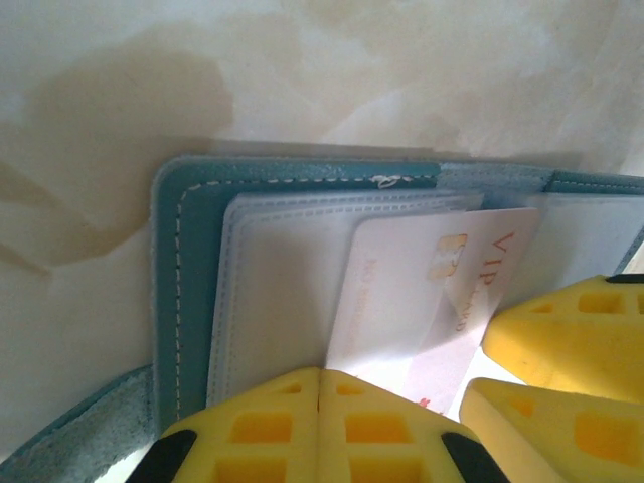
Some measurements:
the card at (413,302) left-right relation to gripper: right
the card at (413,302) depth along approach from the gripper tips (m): 0.01
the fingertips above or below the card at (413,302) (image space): below
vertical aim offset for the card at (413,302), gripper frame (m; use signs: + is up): +0.02
